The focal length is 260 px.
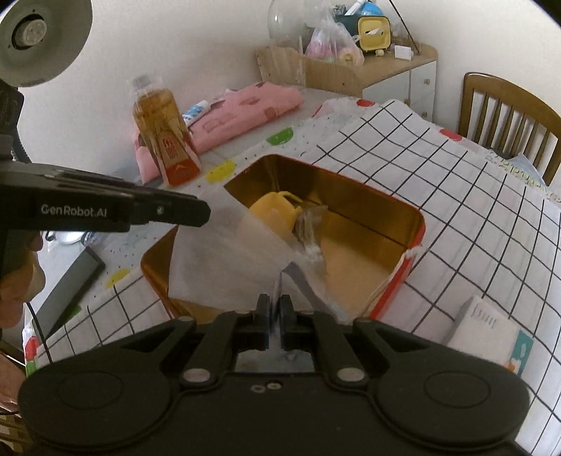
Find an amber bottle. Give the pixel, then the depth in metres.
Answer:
[163,140], 0.328 metres

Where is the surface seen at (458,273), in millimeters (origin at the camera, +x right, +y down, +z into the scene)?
(180, 33, 210)

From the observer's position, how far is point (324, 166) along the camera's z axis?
345mm

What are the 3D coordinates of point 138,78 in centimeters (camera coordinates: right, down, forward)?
(-18.3, -21.7, 26.6)

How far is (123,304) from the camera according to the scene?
258 millimetres

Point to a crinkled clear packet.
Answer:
[310, 225]

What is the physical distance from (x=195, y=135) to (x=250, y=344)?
1.532ft

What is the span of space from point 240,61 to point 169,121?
0.466m

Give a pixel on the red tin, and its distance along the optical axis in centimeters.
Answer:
[417, 228], 19.0 centimeters

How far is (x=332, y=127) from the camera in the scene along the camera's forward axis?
0.406 meters

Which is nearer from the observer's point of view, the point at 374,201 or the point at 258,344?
the point at 258,344

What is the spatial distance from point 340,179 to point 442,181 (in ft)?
0.547

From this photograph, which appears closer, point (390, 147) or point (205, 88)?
point (390, 147)

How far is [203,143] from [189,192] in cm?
12.7

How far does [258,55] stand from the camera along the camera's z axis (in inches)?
24.12

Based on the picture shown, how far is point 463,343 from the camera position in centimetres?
15.1

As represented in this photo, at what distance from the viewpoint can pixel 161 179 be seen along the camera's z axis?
0.418 metres

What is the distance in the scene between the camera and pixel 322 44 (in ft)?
1.684

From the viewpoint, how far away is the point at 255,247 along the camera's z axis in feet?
0.546

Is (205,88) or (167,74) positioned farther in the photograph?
(205,88)
